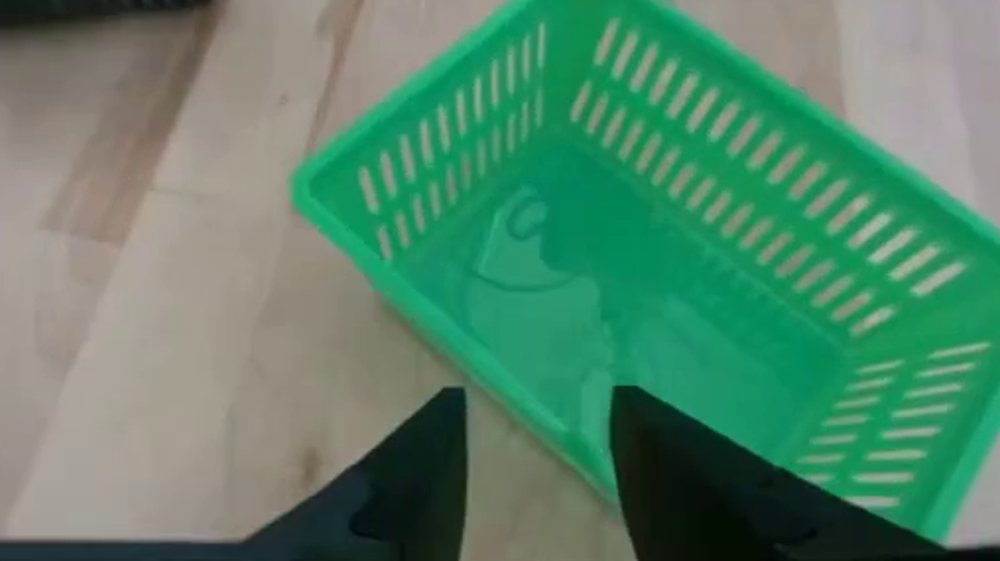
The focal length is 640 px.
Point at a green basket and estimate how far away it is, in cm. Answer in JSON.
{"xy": [617, 217], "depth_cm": 20.8}
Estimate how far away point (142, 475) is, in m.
0.166
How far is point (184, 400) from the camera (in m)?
0.174
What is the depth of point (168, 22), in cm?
22.6
